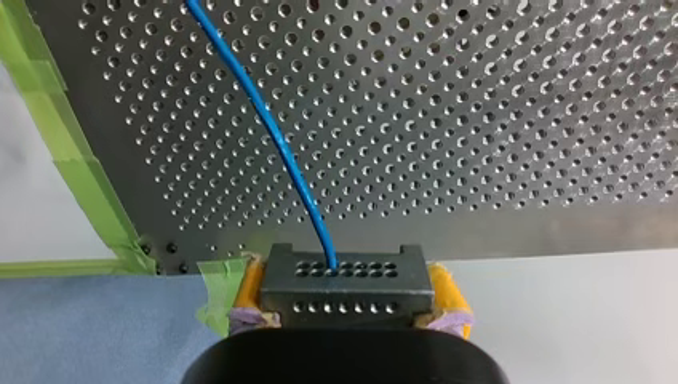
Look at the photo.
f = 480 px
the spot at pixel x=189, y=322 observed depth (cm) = 64.3
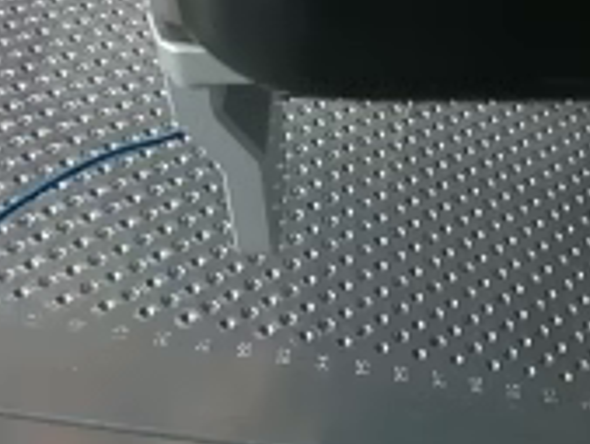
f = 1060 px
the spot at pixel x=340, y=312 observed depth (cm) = 56.1
